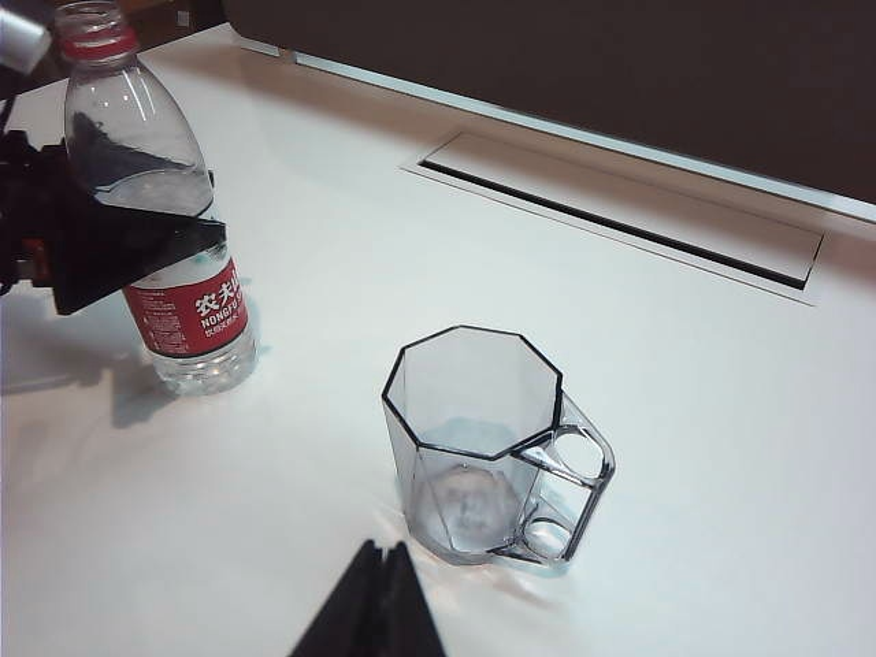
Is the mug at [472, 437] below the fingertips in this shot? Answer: No.
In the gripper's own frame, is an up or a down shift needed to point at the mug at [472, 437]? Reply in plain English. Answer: The gripper should go down.
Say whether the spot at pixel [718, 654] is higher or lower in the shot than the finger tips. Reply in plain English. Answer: The spot at pixel [718, 654] is lower in the shot.
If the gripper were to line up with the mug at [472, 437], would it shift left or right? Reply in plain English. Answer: Hmm, right.
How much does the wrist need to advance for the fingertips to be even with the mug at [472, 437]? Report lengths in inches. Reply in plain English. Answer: About 7.6 inches along the axis.
